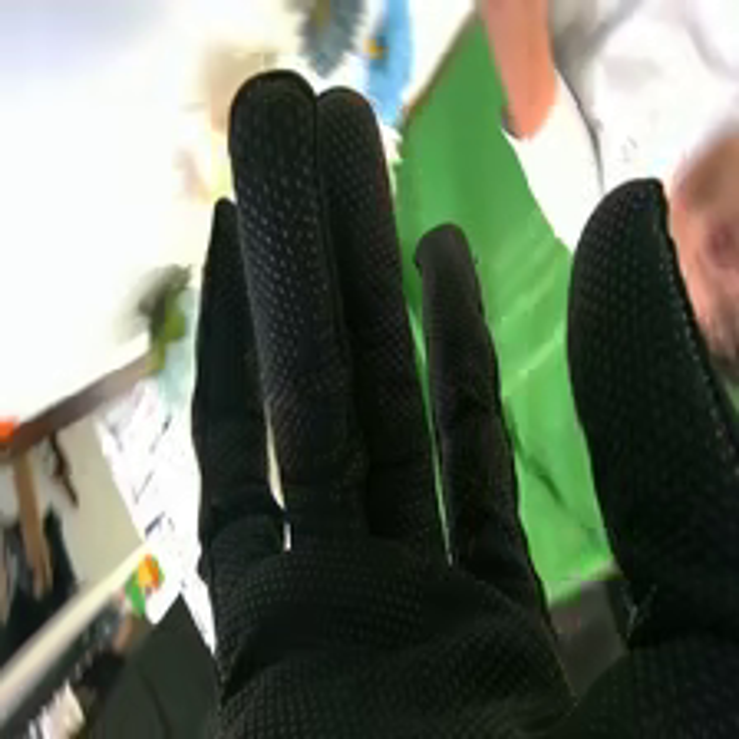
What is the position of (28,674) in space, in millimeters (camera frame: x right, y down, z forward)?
(-553, 277, 595)

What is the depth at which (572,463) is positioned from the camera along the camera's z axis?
4.742 ft

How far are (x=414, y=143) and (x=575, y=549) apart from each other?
112.1 cm

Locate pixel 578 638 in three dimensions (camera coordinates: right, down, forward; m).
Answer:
(1.433, 1.064, 2.575)

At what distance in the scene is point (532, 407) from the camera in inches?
57.21

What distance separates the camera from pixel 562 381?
54.84 inches

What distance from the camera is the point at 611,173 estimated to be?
2.290ft

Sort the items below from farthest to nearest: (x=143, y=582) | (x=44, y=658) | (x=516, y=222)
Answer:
(x=516, y=222)
(x=143, y=582)
(x=44, y=658)

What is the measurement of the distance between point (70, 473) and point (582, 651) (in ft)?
10.06

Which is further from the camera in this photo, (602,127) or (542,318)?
(542,318)

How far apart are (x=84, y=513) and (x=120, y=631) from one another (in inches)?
47.15

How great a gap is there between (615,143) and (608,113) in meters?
0.04

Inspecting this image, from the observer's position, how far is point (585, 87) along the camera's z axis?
2.197 feet

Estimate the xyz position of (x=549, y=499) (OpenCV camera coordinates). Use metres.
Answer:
(0.717, 0.304, 1.511)

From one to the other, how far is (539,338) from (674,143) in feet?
2.38

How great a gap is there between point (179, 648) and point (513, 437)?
122.2cm

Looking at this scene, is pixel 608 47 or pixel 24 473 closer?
pixel 608 47

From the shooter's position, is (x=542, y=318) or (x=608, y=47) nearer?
(x=608, y=47)

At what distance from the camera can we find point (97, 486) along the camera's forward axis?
1814 mm

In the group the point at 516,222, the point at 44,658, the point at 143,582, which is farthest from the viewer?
the point at 516,222

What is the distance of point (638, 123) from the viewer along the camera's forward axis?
66.3cm

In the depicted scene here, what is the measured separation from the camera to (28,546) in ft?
2.64

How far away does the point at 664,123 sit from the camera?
0.65m
